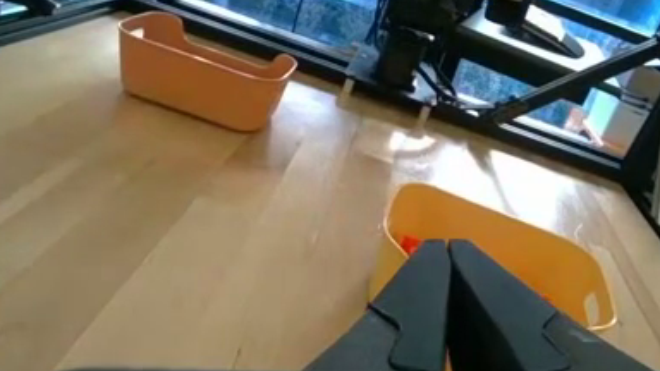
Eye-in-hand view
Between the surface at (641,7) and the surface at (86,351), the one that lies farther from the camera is the surface at (641,7).
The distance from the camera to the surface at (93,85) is 0.538m.
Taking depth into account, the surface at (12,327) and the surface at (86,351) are 0.036m apart.
